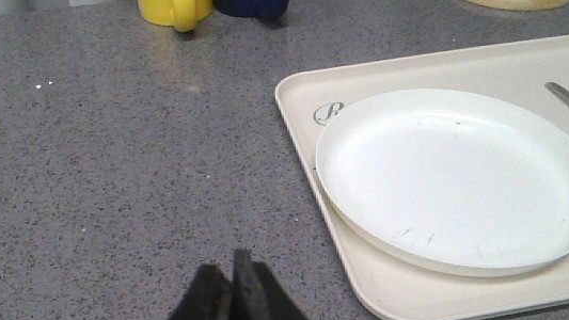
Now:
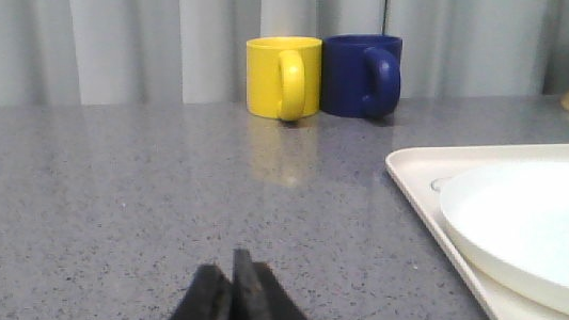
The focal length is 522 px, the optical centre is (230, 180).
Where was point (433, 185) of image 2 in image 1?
[316, 115]
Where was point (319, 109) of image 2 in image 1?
[213, 8]
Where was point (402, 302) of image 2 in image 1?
[284, 261]
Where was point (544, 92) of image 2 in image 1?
out of view
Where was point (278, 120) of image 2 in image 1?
[172, 28]
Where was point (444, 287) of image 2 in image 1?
[317, 239]
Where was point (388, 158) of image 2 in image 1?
[276, 89]
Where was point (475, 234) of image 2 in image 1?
[345, 176]
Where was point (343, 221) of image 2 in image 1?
[237, 171]
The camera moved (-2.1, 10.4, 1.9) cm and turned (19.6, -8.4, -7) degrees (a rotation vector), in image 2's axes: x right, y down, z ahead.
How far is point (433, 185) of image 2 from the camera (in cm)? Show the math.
In image 1: (316, 115)
Lens distortion: small
Corrected for the turn = (316, 115) rotated by (-19.6, 8.4, 7) degrees = (397, 313)
Shift in y = 313 − 185 = 128 px
Pixels from centre = 313 − 180 = 133 px
Depth = (focal length × move down − pixels from centre × move ahead) ÷ shift = (522 × 10.4 − 133 × 1.9) ÷ 128 = (5428.8 − 252.7) ÷ 128 = 5176.1 ÷ 128 = 40.4 cm
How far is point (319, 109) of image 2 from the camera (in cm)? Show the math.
In image 1: (213, 8)
Lens distortion: small
Corrected for the turn = (213, 8) rotated by (-19.6, 8.4, 7) degrees = (299, 196)
Shift in y = 196 − 109 = 87 px
Pixels from centre = 196 − 180 = 16 px
Depth = (focal length × move down − pixels from centre × move ahead) ÷ shift = (522 × 10.4 − 16 × 1.9) ÷ 87 = (5428.8 − 30.4) ÷ 87 = 5398.4 ÷ 87 = 62.1 cm
